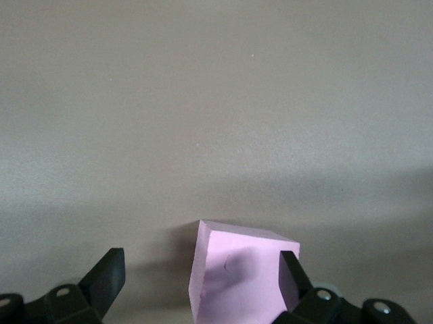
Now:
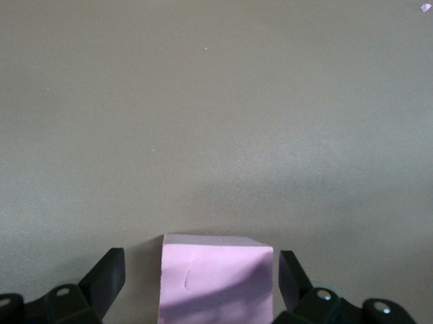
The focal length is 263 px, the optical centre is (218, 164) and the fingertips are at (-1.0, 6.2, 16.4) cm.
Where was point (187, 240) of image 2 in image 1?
[224, 228]
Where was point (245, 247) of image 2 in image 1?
[276, 240]
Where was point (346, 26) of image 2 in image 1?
[382, 46]
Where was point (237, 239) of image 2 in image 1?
[264, 232]
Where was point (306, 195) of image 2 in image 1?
[327, 200]
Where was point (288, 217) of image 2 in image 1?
[308, 218]
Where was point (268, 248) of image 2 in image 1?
[295, 243]
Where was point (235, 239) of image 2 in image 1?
[263, 232]
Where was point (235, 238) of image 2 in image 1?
[262, 231]
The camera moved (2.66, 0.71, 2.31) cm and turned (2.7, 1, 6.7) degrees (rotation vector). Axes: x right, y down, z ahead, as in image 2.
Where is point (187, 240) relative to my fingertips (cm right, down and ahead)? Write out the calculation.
Match in image 1: (224, 228)
Lens distortion: small
With the camera's turn undone = (224, 228) rotated by (-2.7, -1, -6.7) degrees = (228, 240)
Shift in x = 228 - 187 = 41 px
Pixels from centre = 228 - 218 = 10 px
Depth = (focal length · move right - pixels from centre · move ahead) / shift = (263 · 2.66 - 10 · 2.31) / 41 = (699.58 - 23.1) / 41 = 676.48 / 41 = 16.5 cm
Right of the camera = (x - centre x) · depth / focal length = (187 - 218) · 16.5 / 263 = -1.9 cm
Down from the camera = (y - centre y) · depth / focal length = (240 - 164) · 16.5 / 263 = 4.8 cm
Offset = (right, down, depth) - fingertips = (-1.9, 4.8, 16.5) - (-1.0, 6.2, 16.4) = (-0.9, -1.4, 0.1) cm
Between the fingers? maybe
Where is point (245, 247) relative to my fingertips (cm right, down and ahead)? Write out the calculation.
Match in image 1: (276, 240)
Lens distortion: small
With the camera's turn undone = (276, 240) rotated by (-2.7, -1, -6.7) degrees = (281, 246)
Shift in x = 281 - 245 = 36 px
Pixels from centre = 281 - 218 = 63 px
Depth = (focal length · move right - pixels from centre · move ahead) / shift = (263 · 2.66 - 63 · 2.31) / 36 = (699.58 - 145.53) / 36 = 554.05 / 36 = 15.4 cm
Right of the camera = (x - centre x) · depth / focal length = (245 - 218) · 15.4 / 263 = 1.6 cm
Down from the camera = (y - centre y) · depth / focal length = (247 - 164) · 15.4 / 263 = 4.9 cm
Offset = (right, down, depth) - fingertips = (1.6, 4.9, 15.4) - (-1.0, 6.2, 16.4) = (2.6, -1.3, -1.0) cm
Between the fingers? maybe
